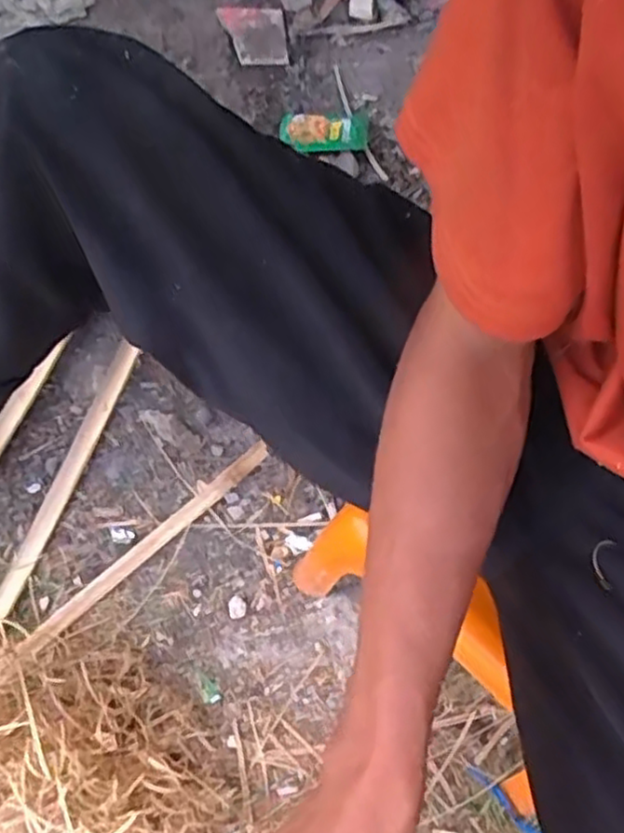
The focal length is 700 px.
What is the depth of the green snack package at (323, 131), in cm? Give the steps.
Edge pixels: (278, 134), (369, 132)
Real span ≈ 12.6 cm
Span in the image = √((369 - 278)² + (134 - 132)²) = 91 px
Depth = focal length · real span / span in the image = 700 · 12.6 / 91 = 96.9 cm
